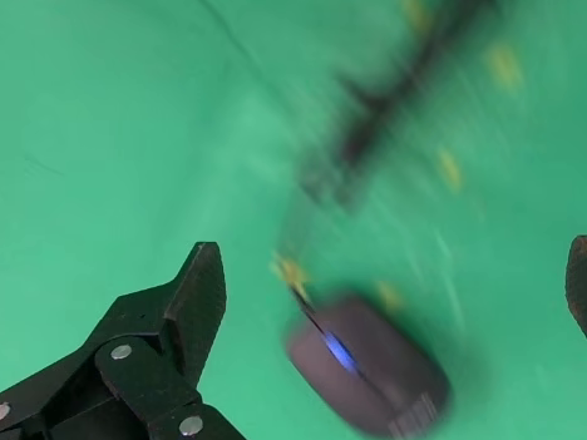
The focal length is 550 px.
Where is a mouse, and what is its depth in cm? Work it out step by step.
Pixel: (370, 364)
Edge pixels: (328, 404), (398, 327)
Size in pixels = √((398 - 328)² + (404 - 327)²) = 104 px
True size ≈ 6.3 cm
Depth = focal length · true size / size in pixels = 550 · 6.3 / 104 = 33.3 cm
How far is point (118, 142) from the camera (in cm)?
23.8
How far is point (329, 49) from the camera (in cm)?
24.3
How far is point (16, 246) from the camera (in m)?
0.25
